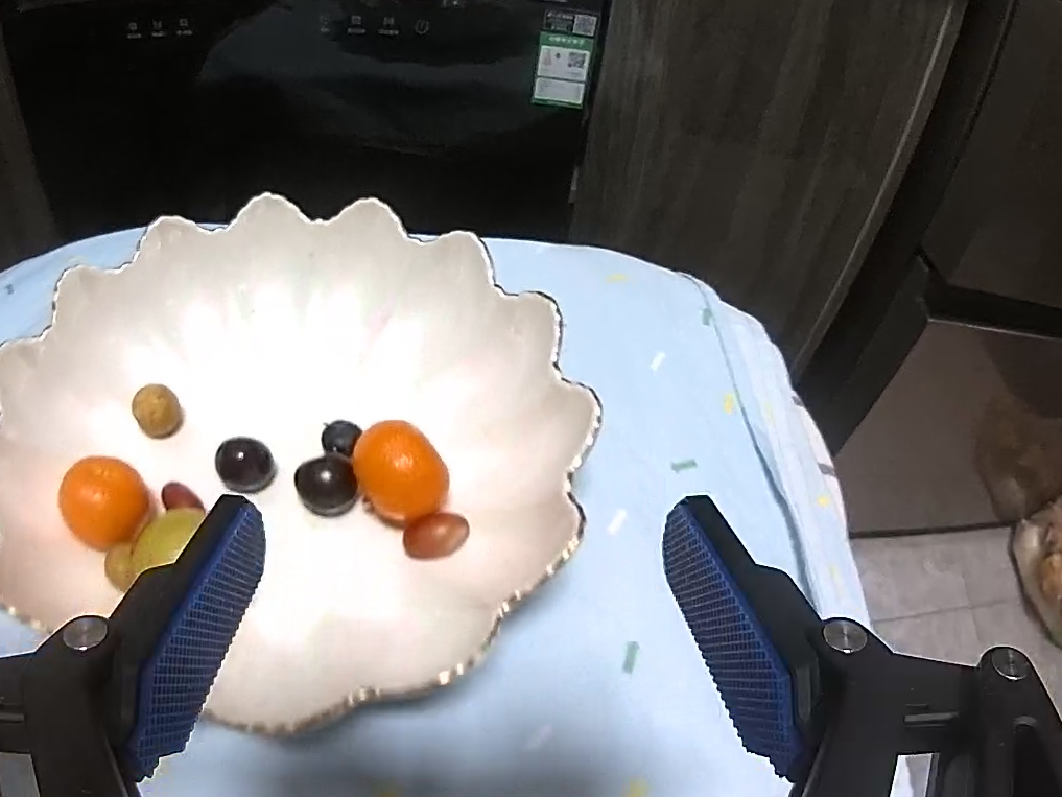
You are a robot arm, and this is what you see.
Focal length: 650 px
Prompt: If the robot shifts sideways to the camera's left, does it go toward or away from the small dark fruit at column 324, row 484?
A: toward
B: away from
Response: A

Prompt: To make the centring error on the white scalloped plate at column 283, row 324 worse, should the camera be rotated right or left?
A: right
B: left
Response: A

